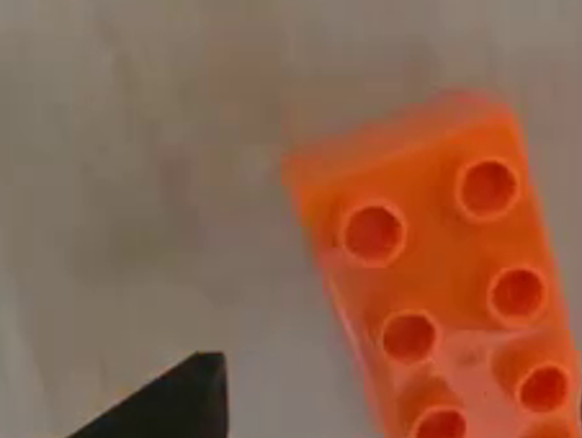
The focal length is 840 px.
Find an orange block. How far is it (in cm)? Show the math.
Position in the image: (457, 351)
Edges: (358, 356), (558, 281)
Apparent size = √((558 - 358)² + (356 - 281)²) = 214 px
Real size ≈ 2.9 cm
Distance from the camera = focal length × real size / apparent size = 840 × 2.9 / 214 = 11.4 cm
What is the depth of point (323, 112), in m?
0.125
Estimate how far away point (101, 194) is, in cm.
12.3
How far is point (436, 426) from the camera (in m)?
0.116
